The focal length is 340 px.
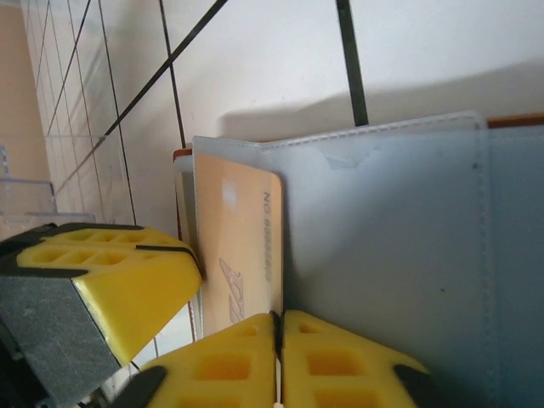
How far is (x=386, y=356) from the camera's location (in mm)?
66

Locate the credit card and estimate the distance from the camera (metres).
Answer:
(240, 242), 0.109 metres

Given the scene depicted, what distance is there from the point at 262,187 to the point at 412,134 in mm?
44

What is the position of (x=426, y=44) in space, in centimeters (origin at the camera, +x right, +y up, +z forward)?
(3.0, 3.2, 6.6)

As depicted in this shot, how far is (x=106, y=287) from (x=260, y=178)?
0.062m

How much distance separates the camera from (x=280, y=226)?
0.298ft

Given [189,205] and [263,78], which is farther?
[189,205]

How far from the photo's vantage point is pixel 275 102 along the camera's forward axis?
4.04 inches

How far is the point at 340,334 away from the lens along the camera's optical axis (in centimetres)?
7.5

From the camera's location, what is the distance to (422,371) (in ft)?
0.200

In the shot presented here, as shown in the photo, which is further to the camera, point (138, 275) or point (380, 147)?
point (138, 275)

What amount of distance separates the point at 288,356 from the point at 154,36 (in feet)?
0.544

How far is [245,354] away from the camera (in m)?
0.069

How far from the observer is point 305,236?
89 mm

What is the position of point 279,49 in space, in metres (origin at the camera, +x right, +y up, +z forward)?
(0.002, 0.047, 0.099)

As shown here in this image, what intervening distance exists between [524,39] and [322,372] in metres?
0.071

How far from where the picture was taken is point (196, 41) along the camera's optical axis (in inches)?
5.32

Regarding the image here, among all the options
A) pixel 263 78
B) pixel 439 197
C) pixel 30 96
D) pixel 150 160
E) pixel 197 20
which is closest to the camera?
pixel 439 197
